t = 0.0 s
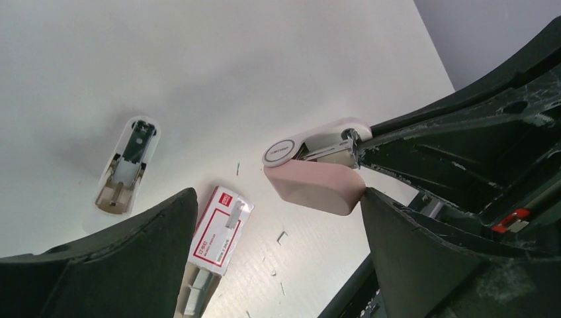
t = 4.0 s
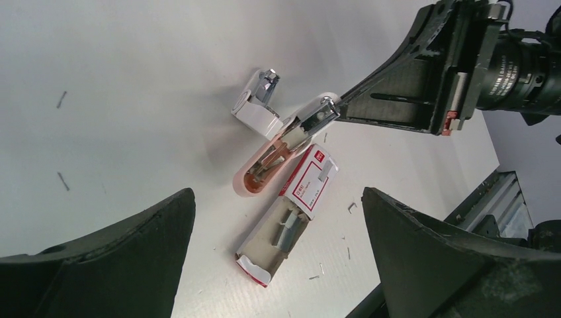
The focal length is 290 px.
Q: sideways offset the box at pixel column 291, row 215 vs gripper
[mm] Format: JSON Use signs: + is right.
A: {"right_mm": 10}
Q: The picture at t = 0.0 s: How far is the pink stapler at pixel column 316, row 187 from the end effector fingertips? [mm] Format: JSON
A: {"estimate_mm": 20}
